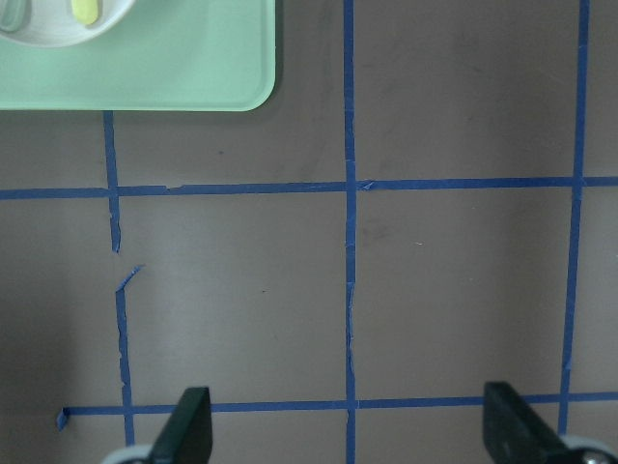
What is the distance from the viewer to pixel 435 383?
493 mm

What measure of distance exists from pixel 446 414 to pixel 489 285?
0.15 metres

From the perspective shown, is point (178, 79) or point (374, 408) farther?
point (374, 408)

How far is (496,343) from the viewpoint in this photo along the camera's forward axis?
489 mm

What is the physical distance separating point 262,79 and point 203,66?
2.34 inches

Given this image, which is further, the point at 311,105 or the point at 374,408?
the point at 374,408

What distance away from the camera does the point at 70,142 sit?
45.1 cm

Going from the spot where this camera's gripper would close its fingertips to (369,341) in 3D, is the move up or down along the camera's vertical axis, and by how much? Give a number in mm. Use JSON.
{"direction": "down", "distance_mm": 59}

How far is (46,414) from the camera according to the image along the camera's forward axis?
19.20 inches

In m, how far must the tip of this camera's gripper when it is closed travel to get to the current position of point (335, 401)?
0.36

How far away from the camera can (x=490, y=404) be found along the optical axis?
14.0cm

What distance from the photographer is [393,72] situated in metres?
0.45

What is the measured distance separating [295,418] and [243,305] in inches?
5.48

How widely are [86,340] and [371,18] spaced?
1.457 feet

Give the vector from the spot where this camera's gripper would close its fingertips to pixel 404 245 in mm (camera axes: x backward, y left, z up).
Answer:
(-312, -87, 46)

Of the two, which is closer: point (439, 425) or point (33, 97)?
point (33, 97)

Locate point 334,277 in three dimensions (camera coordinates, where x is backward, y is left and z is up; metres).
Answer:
(-0.475, -0.026, -0.047)

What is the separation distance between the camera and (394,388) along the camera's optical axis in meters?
0.49

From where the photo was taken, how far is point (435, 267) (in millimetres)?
476

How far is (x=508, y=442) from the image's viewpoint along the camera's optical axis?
0.418 ft

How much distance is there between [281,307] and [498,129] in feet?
0.96

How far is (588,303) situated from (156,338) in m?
0.47

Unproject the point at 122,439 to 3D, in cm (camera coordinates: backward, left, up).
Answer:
(-49.3, 20.8, -22.7)

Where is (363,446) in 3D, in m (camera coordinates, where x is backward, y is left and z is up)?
(-0.501, -0.060, -0.238)

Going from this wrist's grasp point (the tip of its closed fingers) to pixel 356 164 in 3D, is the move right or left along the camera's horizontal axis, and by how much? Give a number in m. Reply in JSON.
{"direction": "right", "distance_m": 0.035}
